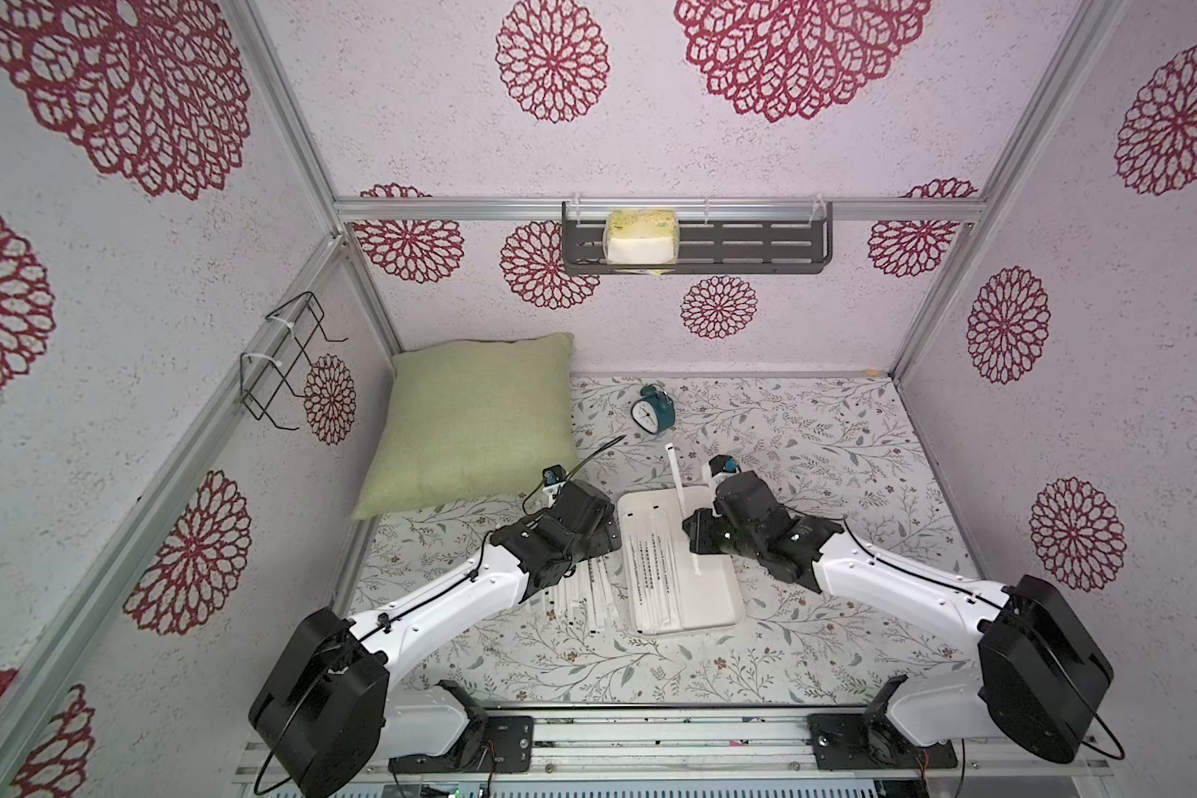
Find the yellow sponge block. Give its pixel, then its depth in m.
(646, 240), 0.924 m
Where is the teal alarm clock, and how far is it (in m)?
(654, 411), 1.082 m
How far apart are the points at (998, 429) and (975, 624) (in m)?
0.657
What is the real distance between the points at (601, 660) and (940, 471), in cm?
82.7
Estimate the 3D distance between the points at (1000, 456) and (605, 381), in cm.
81.2
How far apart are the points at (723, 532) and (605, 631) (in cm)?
28.5
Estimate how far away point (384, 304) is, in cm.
111.0
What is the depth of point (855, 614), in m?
0.881
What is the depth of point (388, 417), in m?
1.051
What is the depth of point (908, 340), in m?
1.203
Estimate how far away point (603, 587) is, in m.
0.904
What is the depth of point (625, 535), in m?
0.973
